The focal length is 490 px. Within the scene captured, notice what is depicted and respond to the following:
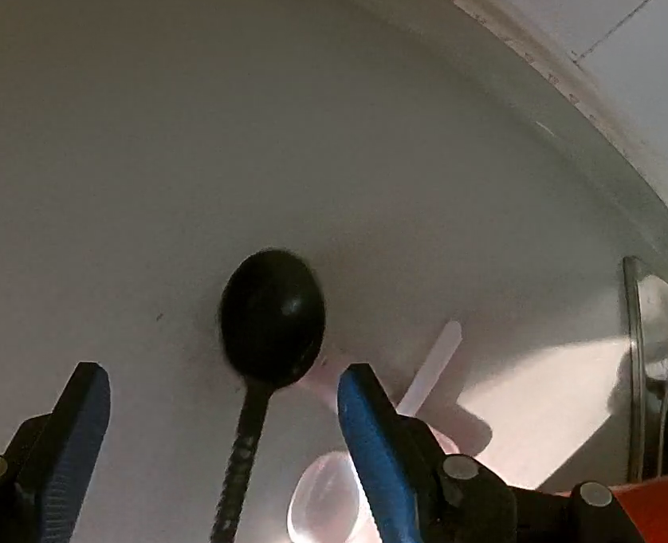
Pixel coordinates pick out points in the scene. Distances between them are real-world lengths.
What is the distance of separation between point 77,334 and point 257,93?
14.2 cm

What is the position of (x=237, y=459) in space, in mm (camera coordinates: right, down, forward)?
(-31, 66, 160)

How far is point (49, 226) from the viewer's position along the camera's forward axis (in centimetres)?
15.1

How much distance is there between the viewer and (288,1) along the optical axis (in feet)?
0.872

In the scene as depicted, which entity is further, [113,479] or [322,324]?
[322,324]

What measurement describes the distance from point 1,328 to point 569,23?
0.389 meters

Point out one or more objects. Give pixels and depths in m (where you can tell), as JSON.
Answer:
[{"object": "black ladle", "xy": [272, 318], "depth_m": 0.167}, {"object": "clear plastic spoon", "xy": [325, 502]}]

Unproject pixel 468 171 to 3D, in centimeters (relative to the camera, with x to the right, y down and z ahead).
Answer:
(8.6, -6.0, 29.6)

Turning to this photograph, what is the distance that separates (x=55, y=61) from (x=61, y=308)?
0.112 metres

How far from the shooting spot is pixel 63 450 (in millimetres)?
79

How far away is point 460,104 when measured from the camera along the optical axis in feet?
1.052

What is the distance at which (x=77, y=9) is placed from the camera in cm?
18.7

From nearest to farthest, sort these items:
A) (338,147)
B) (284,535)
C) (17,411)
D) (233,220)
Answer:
(17,411), (284,535), (233,220), (338,147)

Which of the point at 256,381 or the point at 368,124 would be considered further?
the point at 368,124

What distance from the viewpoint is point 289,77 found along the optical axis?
0.792 ft

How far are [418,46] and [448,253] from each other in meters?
0.160

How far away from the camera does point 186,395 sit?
0.159 m

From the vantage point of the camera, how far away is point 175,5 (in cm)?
22.0
